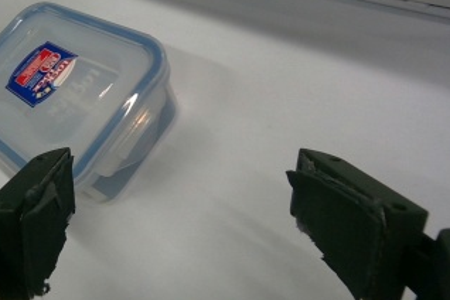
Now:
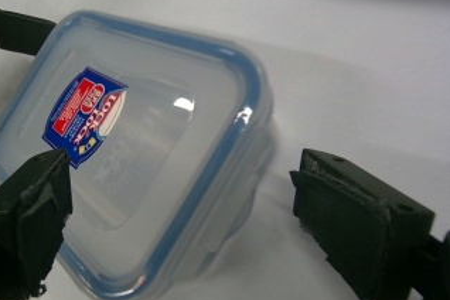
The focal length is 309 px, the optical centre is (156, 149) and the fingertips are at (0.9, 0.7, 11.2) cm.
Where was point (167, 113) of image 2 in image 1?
[103, 74]
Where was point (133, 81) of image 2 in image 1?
[82, 53]
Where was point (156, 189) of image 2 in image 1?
[90, 119]
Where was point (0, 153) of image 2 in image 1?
out of view
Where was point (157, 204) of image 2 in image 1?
[90, 127]
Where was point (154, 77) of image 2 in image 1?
[97, 52]
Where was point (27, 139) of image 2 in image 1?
out of view
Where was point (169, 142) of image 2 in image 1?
[102, 91]
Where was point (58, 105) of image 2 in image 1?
[21, 66]
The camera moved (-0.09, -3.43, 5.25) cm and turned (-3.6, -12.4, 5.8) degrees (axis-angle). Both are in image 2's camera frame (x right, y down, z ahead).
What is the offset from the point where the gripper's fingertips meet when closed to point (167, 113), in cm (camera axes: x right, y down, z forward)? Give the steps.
Same point in image 1: (103, 74)
Lens distortion: small
Corrected for the turn = (103, 74) rotated by (3.6, 12.4, -5.8) degrees = (162, 57)
Shift in y = 57 - 113 = -56 px
Pixels from centre = 57 - 149 = -92 px
Depth = (focal length * move down - pixels from centre * move ahead) / shift = (309 * (-3.43) - (-92) * 5.25) / (-56) = (-1059.87 - (-483)) / (-56) = -576.87 / (-56) = 10.3 cm
Right of the camera = (x - centre x) * depth / focal length = (167 - 156) * 10.3 / 309 = 0.4 cm
Down from the camera = (y - centre y) * depth / focal length = (113 - 149) * 10.3 / 309 = -1.2 cm
Offset = (right, down, depth) - fingertips = (0.4, -1.2, 10.3) - (0.9, 0.7, 11.2) = (-0.5, -1.9, -0.9) cm
Between the fingers? no
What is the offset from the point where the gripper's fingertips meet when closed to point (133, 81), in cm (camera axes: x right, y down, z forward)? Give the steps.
Same point in image 1: (82, 53)
Lens distortion: small
Corrected for the turn = (82, 53) rotated by (3.6, 12.4, -5.8) degrees = (139, 39)
Shift in y = 39 - 81 = -42 px
Pixels from centre = 39 - 149 = -110 px
Depth = (focal length * move down - pixels from centre * move ahead) / shift = (309 * (-3.43) - (-110) * 5.25) / (-42) = (-1059.87 - (-577.5)) / (-42) = -482.37 / (-42) = 11.5 cm
Right of the camera = (x - centre x) * depth / focal length = (133 - 156) * 11.5 / 309 = -0.9 cm
Down from the camera = (y - centre y) * depth / focal length = (81 - 149) * 11.5 / 309 = -2.5 cm
Offset = (right, down, depth) - fingertips = (-0.9, -2.5, 11.5) - (0.9, 0.7, 11.2) = (-1.8, -3.2, 0.3) cm
Between the fingers? no
